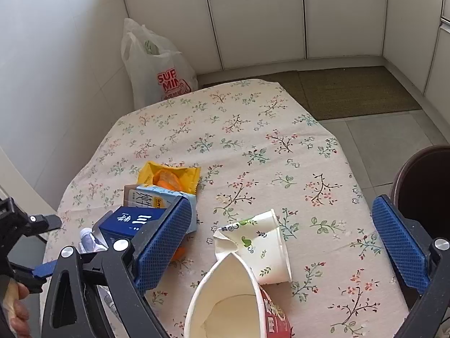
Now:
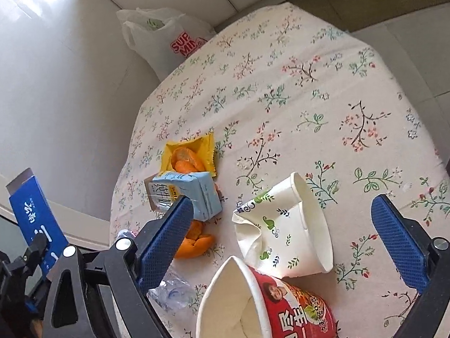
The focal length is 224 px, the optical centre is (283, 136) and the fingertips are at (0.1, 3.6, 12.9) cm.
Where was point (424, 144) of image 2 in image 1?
[362, 209]
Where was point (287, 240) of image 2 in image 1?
[262, 254]
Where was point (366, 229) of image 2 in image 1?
[317, 258]
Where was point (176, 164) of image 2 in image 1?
[158, 183]
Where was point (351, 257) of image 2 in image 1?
[304, 277]
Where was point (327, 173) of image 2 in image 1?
[291, 217]
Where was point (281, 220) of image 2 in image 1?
[258, 240]
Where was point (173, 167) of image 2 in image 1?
[155, 184]
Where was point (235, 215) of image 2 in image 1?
[218, 232]
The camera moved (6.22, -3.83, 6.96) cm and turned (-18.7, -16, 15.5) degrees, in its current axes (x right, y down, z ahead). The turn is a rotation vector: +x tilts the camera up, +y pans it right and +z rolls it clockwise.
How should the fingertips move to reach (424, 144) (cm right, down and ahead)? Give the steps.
Same point in image 1: (362, 209)
Lens distortion: too large to triangulate
Depth ≈ 17.6 cm
Right of the camera ≈ 12.9 cm
Down from the camera ≈ 0.8 cm
From the fingertips = (right, down, depth) - fingertips = (12.9, 0.8, 17.6) - (0.1, 3.6, 12.9) = (12.8, -2.8, 4.7) cm
If I closed now, would that point be between the fingertips? no
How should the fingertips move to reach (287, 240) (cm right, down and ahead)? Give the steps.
Same point in image 1: (262, 254)
Lens distortion: too large to triangulate
Depth ≈ 16.5 cm
Right of the camera ≈ 0.3 cm
Down from the camera ≈ 8.3 cm
From the fingertips = (right, down, depth) - fingertips = (0.3, 8.3, 16.5) - (0.1, 3.6, 12.9) = (0.2, 4.7, 3.6) cm
If I closed now, would that point be between the fingertips? no
